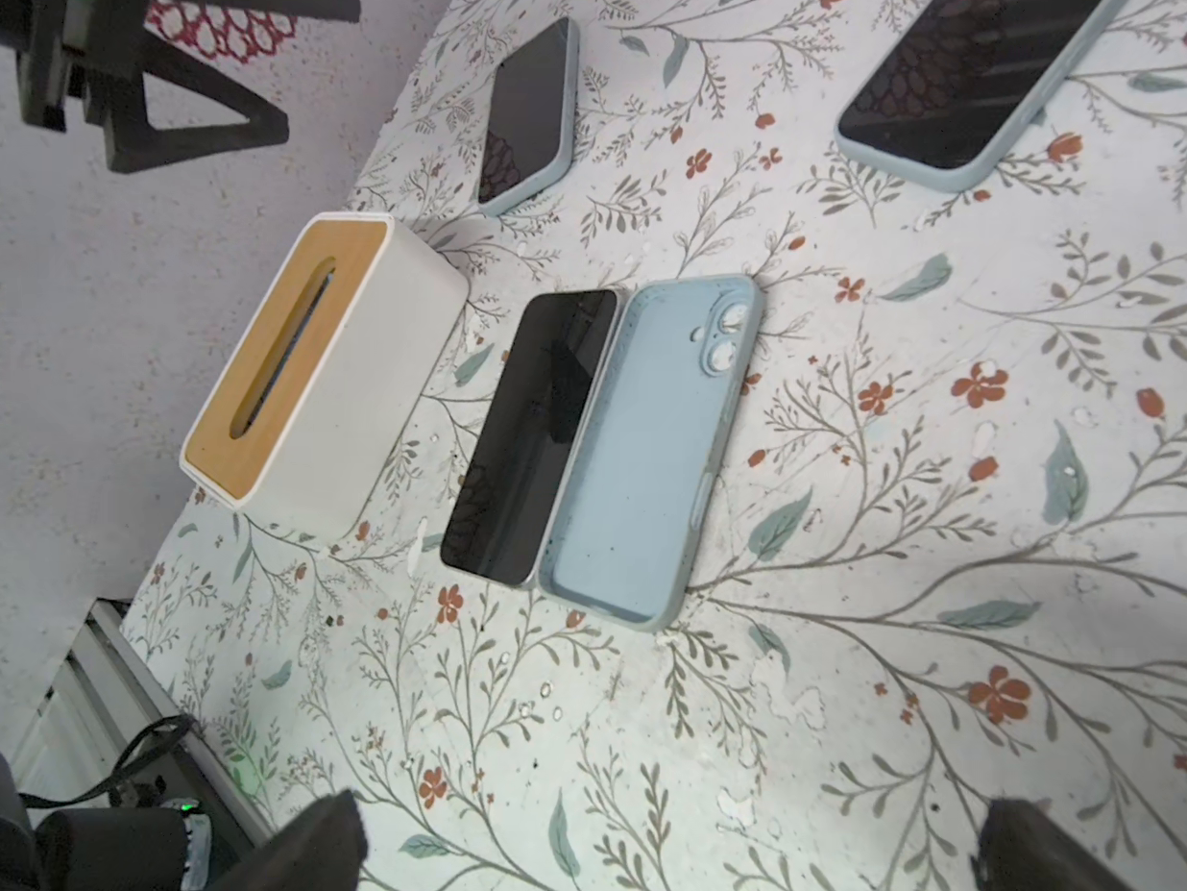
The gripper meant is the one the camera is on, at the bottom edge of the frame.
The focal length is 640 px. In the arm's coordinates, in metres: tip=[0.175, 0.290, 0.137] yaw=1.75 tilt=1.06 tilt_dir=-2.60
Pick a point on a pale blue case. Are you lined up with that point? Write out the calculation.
Pale blue case: pixel (646, 463)
Where the gripper would land if lowered straight down: (907, 844)
Error right in the picture ≈ -0.090 m
Error up in the picture ≈ 0.139 m
Picture right, in the arm's axes = (cos(yaw), sin(yaw)) = (cos(1.75), sin(1.75)) = (-0.178, 0.984)
Picture up, in the arm's axes = (-sin(yaw), cos(yaw)) = (-0.984, -0.178)
Move = error right × picture right + error up × picture up = -0.090 × (-0.178, 0.984) + 0.139 × (-0.984, -0.178) = (-0.121, -0.113) m
Goal = tip + move = (0.175, 0.290) + (-0.121, -0.113) = (0.054, 0.177) m
Length of the move = √((-0.121)² + (-0.113)²) = 0.166 m
Lined up (within 0.02 m)? 0.166 ≥ 0.02, so no
